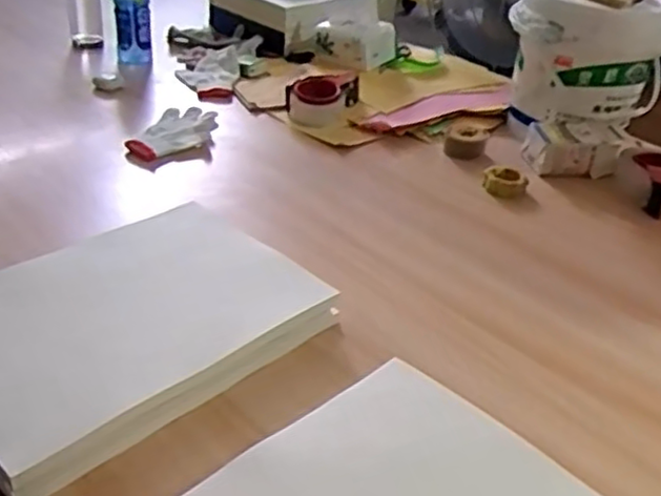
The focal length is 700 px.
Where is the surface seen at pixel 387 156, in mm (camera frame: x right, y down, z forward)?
(93, -151, 1158)

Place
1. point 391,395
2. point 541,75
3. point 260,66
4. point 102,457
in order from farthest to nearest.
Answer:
point 260,66 → point 541,75 → point 102,457 → point 391,395

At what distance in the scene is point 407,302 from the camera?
32.87 inches

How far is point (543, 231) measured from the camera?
1001 millimetres

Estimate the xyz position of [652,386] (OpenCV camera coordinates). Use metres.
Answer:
(0.339, 0.146, 0.741)

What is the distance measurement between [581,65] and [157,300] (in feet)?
2.560

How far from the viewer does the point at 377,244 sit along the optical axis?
0.922 m

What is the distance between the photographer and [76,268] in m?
0.766

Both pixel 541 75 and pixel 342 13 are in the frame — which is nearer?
pixel 541 75

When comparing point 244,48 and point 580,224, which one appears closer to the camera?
point 580,224

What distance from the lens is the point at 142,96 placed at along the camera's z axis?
1274 mm

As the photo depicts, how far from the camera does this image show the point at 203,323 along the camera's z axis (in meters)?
0.770

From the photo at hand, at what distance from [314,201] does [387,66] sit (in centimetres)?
51.8

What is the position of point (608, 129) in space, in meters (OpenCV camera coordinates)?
(0.473, -0.201, 1.192)

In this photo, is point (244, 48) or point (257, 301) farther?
point (244, 48)

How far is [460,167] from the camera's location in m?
1.153

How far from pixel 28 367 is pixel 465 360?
464 mm

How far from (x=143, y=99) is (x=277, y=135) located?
0.860ft

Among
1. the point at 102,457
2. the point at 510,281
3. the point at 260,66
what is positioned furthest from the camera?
the point at 260,66

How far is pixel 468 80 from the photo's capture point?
1408mm

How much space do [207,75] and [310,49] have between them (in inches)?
9.29

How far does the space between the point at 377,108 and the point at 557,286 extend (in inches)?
20.90

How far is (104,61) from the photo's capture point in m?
1.389
